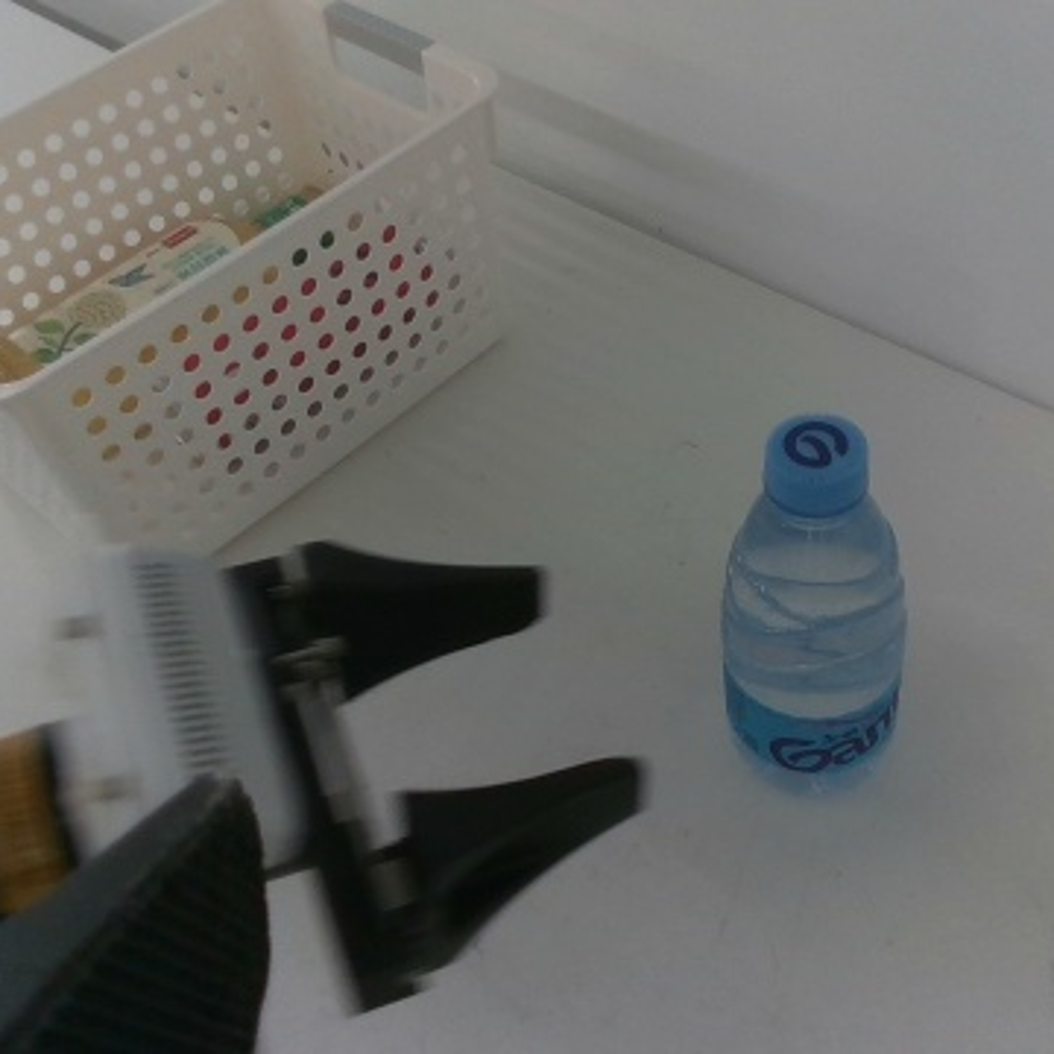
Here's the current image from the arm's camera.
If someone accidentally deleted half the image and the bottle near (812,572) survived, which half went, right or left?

Left

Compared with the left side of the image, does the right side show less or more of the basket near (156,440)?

Less

